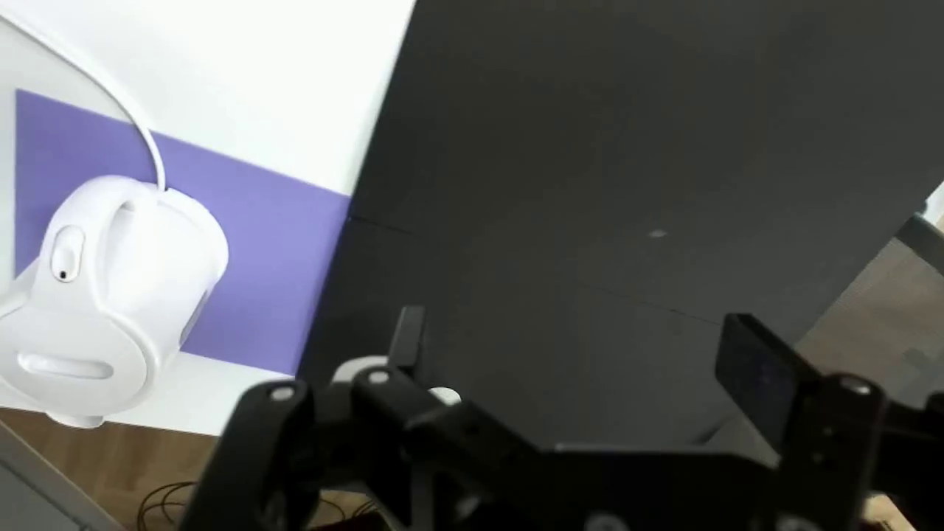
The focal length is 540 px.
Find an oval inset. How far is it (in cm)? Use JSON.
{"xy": [66, 254], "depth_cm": 36.6}
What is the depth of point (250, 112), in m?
0.496
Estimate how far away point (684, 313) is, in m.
0.686
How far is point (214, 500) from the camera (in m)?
0.081
